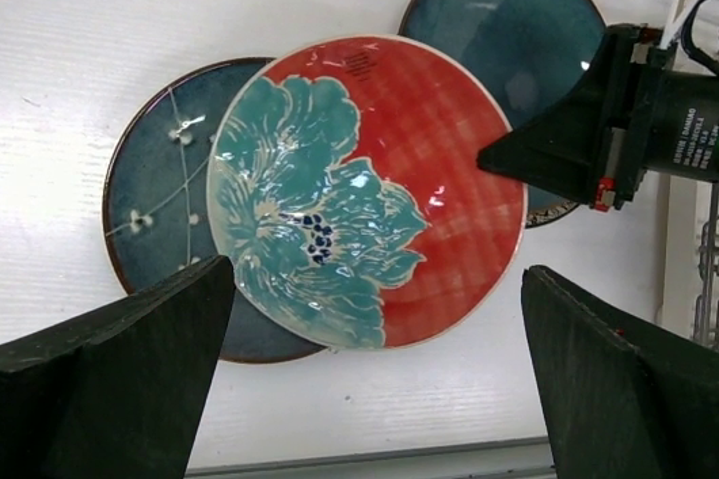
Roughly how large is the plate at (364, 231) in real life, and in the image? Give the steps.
Physical size ~ 21.0 cm
Edge pixels: (323, 44), (405, 345)
Size in the image = sqrt((405 - 323)**2 + (345 - 44)**2) = 312 px
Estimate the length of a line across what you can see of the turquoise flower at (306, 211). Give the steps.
Physical size ~ 19.0 cm
Edge pixels: (238, 100), (384, 339)
Size in the image = sqrt((384 - 238)**2 + (339 - 100)**2) = 280 px
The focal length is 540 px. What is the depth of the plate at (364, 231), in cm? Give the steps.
Depth = focal length * physical size / size in the image = 540 * 21.0 / 312 = 36.3 cm
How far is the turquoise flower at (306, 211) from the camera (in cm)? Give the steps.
Depth = focal length * physical size / size in the image = 540 * 19.0 / 280 = 36.6 cm
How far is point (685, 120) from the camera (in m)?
0.270
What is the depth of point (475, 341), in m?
0.456
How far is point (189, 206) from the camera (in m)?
0.362
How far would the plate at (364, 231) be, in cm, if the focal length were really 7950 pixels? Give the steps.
Depth = focal length * physical size / size in the image = 7950 * 21.0 / 312 = 535.1 cm
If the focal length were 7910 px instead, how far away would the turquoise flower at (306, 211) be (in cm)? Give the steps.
Depth = focal length * physical size / size in the image = 7910 * 19.0 / 280 = 536.8 cm
